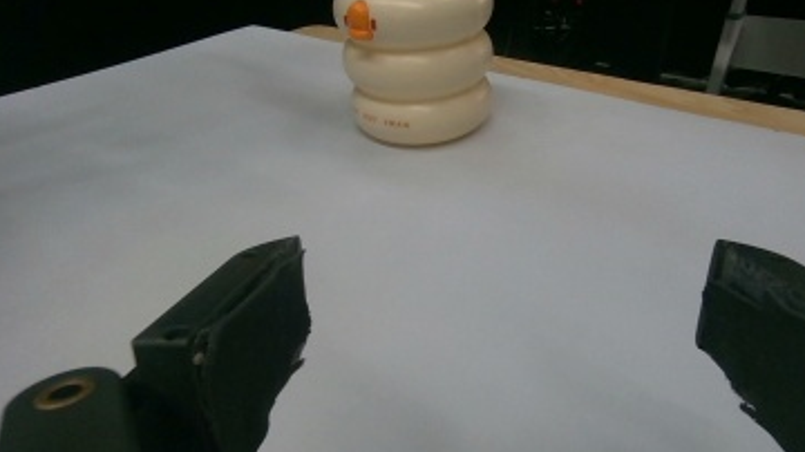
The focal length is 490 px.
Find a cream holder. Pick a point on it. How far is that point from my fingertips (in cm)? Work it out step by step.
Where the fingertips would meet: at (491, 267), depth ≈ 11.2 cm
Cream holder: at (412, 14), depth ≈ 27.9 cm
Forward = object depth - fingertip depth = 27.9 - 11.2 = 16.7 cm
Right of the fingertips ≈ -3.2 cm
Down from the fingertips ≈ -13.5 cm
Distance = √(forward² + right² + down²) = √(16.7² + (-3.2)² + (-13.5)²) = 21.7 cm
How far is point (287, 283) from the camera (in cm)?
8.1
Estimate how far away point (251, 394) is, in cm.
7.1
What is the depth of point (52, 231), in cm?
27.5
